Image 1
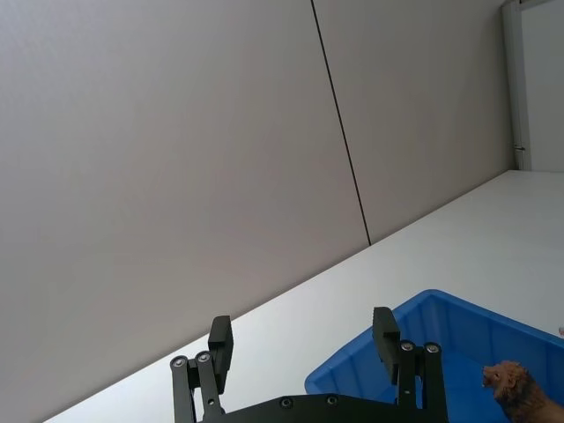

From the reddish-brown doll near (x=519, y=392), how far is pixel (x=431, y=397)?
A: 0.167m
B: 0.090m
A: 0.167m
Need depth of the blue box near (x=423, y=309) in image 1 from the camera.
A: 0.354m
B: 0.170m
A: 0.354m
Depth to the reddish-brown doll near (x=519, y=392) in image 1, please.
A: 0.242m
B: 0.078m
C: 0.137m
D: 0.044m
A: 0.242m
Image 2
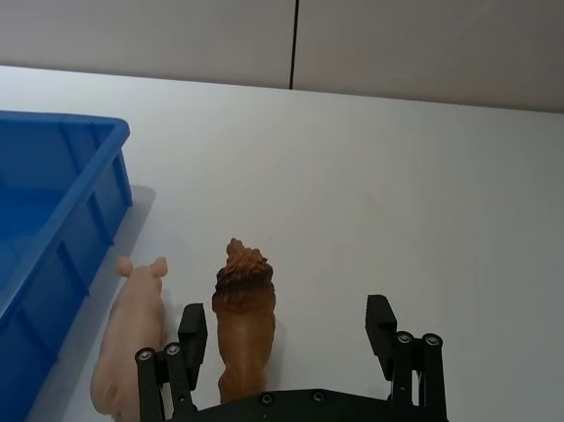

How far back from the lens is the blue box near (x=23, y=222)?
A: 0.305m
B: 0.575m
A: 0.305m
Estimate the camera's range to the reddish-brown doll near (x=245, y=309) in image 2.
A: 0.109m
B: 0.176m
B: 0.176m
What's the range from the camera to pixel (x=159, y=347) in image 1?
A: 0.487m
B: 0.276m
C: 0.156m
A: 0.487m
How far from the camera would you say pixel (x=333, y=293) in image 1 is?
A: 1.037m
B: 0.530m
B: 0.530m
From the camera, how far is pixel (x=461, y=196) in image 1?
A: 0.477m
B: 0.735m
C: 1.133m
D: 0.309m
B: 0.735m
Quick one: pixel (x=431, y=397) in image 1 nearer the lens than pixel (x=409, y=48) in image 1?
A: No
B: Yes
B: Yes
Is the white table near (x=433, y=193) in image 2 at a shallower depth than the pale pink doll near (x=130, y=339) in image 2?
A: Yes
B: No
B: No
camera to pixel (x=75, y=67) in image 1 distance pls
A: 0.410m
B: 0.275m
A: 0.410m
